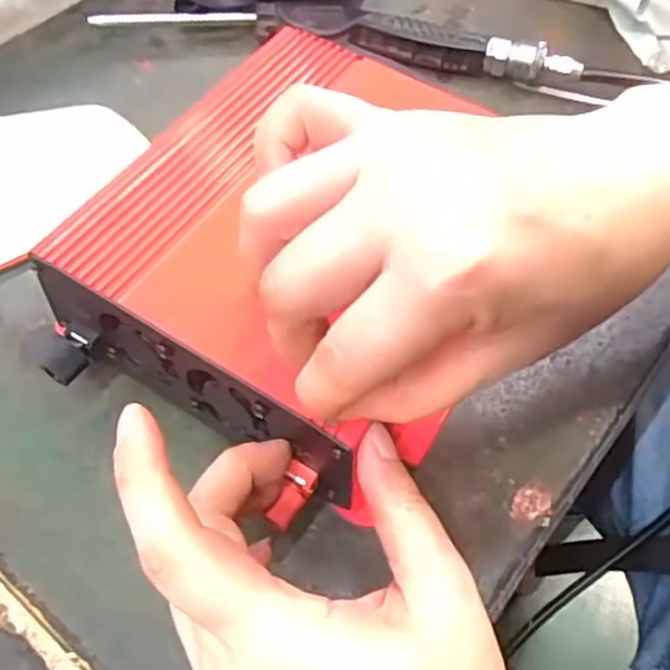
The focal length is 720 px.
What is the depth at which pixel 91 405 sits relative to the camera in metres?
0.30

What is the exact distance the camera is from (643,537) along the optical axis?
0.49 metres

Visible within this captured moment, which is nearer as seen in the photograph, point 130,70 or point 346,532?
point 346,532

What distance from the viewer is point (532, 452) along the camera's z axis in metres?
0.30

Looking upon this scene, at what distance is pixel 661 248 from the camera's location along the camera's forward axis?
0.20 metres

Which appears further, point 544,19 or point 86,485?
point 544,19

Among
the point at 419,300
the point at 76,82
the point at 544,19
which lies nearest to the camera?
the point at 419,300

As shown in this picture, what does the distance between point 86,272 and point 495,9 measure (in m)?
0.34

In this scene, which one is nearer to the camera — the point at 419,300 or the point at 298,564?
the point at 419,300

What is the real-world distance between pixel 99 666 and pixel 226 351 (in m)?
0.12

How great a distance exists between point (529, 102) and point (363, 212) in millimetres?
284

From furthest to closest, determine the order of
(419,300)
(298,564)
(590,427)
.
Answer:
(590,427) → (298,564) → (419,300)

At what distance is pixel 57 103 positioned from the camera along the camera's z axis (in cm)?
38.4

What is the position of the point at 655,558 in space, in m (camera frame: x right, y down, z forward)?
(0.213, 0.148, 0.477)

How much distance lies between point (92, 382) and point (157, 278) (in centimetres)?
7.4

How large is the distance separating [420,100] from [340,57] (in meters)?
0.04

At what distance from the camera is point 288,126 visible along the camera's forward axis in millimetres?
200

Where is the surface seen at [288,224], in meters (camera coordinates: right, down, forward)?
(-0.013, -0.030, 0.192)

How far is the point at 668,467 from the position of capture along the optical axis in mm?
514

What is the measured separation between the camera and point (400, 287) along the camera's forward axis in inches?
6.80

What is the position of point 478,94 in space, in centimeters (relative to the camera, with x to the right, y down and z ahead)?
(8.5, -14.3, 42.6)

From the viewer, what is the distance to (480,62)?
1.361 feet

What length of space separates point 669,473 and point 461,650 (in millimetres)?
369
